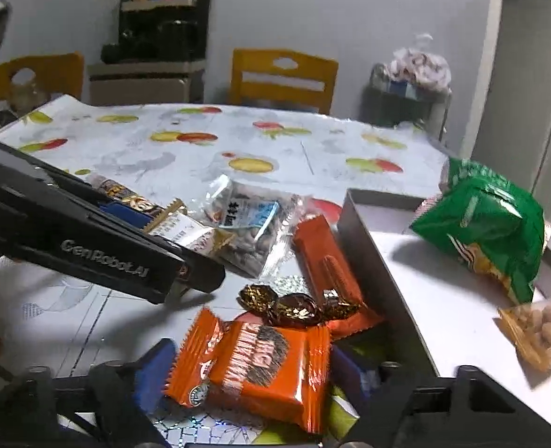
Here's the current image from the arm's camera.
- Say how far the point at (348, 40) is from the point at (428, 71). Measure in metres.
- I get 0.386 metres.
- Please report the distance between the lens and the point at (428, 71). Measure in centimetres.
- It's 123.5 centimetres away.
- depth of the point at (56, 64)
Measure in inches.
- Roughly 26.9 inches.
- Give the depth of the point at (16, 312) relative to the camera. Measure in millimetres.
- It's roughly 165 millimetres from the lens.
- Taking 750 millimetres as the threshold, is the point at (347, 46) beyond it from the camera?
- yes
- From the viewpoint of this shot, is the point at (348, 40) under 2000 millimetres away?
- yes
